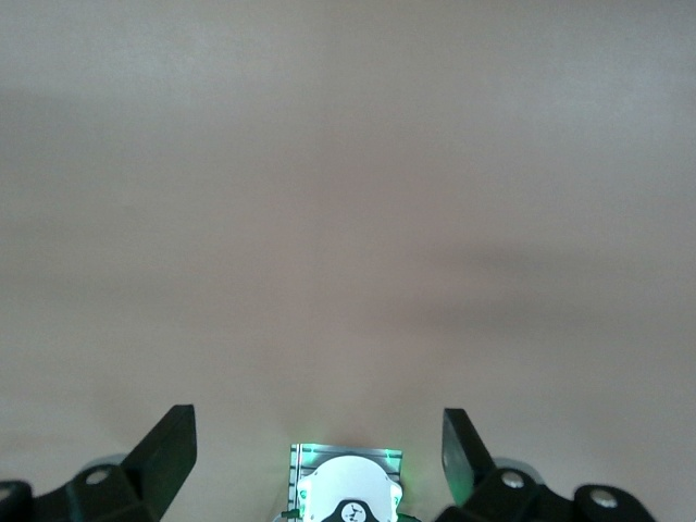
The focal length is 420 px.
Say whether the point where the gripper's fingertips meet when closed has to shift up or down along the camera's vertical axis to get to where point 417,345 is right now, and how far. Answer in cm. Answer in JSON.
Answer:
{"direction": "down", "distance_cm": 7.3}

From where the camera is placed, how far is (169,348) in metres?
0.678

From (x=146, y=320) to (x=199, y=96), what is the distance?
35.2 cm

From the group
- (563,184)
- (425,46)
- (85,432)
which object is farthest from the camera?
(85,432)

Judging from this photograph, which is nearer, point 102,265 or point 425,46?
point 425,46

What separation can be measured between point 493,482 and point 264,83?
22.16 inches

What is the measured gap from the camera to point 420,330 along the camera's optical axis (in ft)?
2.190

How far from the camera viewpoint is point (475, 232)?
0.620 metres

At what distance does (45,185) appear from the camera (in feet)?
1.968

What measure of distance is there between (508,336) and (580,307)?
11.9 cm

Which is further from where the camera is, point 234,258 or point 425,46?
point 234,258

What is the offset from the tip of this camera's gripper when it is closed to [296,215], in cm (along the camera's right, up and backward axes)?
(-6.8, 12.8, -44.9)

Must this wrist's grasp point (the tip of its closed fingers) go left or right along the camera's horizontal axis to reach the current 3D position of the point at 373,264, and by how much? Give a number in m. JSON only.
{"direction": "right", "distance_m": 0.045}

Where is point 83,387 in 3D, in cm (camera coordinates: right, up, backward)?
(-44.9, -21.0, -69.9)

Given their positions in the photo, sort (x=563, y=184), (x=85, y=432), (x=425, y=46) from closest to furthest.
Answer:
(x=425, y=46)
(x=563, y=184)
(x=85, y=432)

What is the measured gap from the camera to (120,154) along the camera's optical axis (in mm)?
587

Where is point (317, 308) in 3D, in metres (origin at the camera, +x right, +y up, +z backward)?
(-0.053, -0.071, -0.657)

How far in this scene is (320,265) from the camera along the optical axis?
63.6cm

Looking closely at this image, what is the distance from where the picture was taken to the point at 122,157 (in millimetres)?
588

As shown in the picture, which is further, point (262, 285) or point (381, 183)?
point (262, 285)

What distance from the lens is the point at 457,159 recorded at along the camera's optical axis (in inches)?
23.17

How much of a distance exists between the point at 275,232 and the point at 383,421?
0.371m

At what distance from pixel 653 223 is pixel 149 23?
2.470 ft

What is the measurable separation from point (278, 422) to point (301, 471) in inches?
4.42

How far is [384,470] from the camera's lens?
74.5cm

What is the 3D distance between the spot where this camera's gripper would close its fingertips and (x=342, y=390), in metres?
0.558

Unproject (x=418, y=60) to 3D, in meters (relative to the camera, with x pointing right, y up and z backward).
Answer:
(0.089, 0.266, -0.551)
